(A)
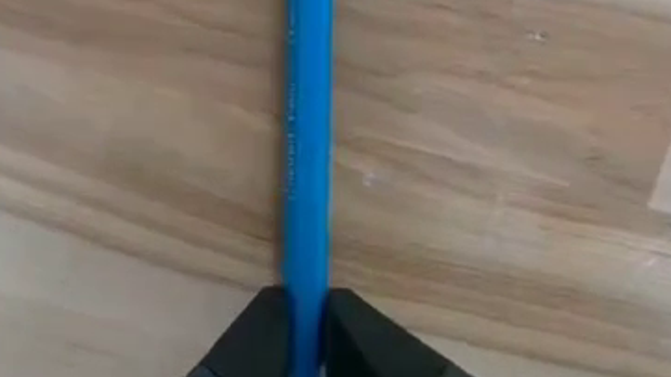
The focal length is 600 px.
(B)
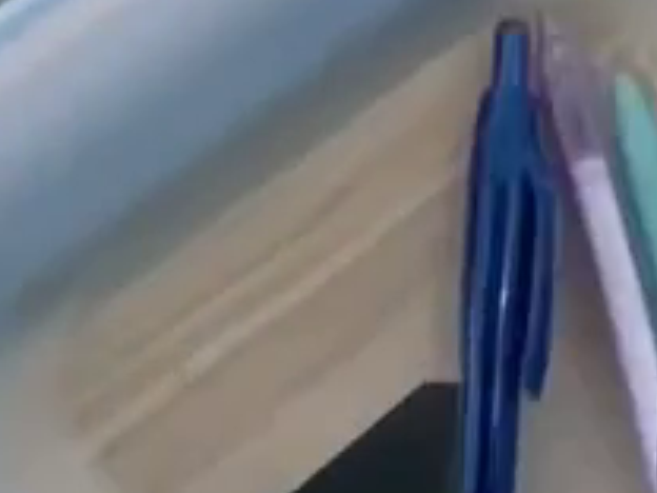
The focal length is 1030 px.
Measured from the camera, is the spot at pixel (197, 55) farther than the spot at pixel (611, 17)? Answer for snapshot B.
no
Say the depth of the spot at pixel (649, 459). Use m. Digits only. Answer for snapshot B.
0.145
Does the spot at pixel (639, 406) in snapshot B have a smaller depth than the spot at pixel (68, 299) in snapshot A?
no
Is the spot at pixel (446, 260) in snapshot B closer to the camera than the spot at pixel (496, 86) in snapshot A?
no
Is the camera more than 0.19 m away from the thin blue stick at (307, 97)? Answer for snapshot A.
no
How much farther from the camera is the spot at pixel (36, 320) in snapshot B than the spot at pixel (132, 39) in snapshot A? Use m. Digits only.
0.064
